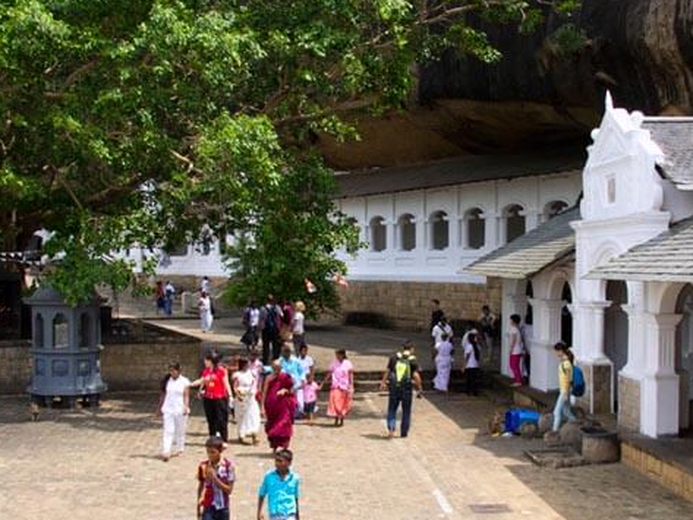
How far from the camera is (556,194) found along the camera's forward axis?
32072mm

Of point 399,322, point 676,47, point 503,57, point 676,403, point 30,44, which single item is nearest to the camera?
point 676,403

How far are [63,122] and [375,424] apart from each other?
815 cm

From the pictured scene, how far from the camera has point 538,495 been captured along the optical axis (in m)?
13.4

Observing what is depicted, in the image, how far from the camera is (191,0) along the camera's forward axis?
68.0 ft

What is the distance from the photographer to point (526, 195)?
3336 centimetres

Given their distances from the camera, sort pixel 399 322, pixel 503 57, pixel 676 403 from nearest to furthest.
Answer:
1. pixel 676 403
2. pixel 503 57
3. pixel 399 322

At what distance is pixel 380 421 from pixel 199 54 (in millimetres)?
7841

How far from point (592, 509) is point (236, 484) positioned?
197 inches

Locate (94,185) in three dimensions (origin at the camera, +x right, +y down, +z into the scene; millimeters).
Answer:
(-5450, -1613, 22388)

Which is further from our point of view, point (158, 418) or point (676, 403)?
point (158, 418)

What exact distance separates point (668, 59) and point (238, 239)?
10.5 m

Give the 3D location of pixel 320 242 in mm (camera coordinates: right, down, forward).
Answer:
(-544, -365, 21276)

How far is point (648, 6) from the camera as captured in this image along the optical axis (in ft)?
74.2

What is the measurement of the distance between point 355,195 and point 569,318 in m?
17.4

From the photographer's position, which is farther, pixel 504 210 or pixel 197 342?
pixel 504 210

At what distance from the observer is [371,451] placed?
661 inches

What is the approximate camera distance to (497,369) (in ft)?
83.5

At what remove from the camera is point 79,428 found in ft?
62.0

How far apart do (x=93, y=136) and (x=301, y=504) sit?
922 cm

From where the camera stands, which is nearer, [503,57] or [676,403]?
[676,403]

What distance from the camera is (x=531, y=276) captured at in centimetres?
2102

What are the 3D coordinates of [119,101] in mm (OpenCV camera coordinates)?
(-4117, -2876, 18788)
